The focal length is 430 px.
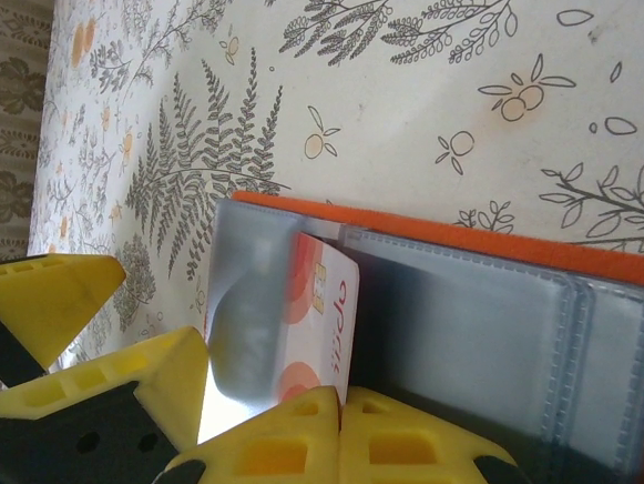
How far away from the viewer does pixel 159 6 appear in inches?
9.64

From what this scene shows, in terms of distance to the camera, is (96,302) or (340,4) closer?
(340,4)

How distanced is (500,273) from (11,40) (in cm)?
66.7

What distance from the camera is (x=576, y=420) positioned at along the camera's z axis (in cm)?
6.9

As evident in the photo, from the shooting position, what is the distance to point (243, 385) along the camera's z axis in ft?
0.495

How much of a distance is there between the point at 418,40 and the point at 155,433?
132 millimetres

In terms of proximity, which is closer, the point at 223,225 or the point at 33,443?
the point at 33,443

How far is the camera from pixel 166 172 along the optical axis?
0.726ft

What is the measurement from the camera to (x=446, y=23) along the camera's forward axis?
0.102 meters

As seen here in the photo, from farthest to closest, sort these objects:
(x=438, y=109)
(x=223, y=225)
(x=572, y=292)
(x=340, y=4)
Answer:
1. (x=223, y=225)
2. (x=340, y=4)
3. (x=438, y=109)
4. (x=572, y=292)

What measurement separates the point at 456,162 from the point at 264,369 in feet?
0.287

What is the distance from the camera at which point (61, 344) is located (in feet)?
0.728

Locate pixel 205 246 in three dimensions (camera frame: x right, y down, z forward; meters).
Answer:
(-0.049, 0.002, 0.185)

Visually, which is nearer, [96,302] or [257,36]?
[257,36]

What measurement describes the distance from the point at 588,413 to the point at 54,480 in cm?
12.5

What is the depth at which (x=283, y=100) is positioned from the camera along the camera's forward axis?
14.9 cm

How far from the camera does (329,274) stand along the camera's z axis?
0.104m

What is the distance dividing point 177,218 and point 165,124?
54mm

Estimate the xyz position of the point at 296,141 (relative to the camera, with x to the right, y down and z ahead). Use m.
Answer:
(-0.008, -0.033, 0.142)

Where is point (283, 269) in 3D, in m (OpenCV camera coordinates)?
(-0.012, 0.008, 0.132)

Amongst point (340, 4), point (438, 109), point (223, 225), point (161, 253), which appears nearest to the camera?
point (438, 109)

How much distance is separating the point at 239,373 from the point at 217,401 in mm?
24

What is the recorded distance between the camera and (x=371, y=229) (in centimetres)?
11.3
